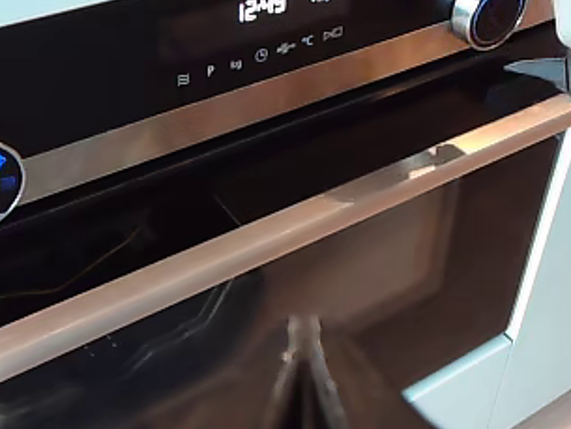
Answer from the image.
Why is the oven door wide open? The oven door isn't open; it's closed.
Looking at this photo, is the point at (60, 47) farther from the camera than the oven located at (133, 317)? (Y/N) N
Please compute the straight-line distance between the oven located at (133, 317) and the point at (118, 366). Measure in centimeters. 8.6
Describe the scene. A built-in appliance with a dark glass door, a long metallic handle and a control panel fills most of the view, set among pale cabinet panels. The panel has a lit display, a row of small symbols and round knobs. A blurry dark object, probably part of the gripper, is at the bottom centre.
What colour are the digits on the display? The digits are white.
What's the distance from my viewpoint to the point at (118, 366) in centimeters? 54.6
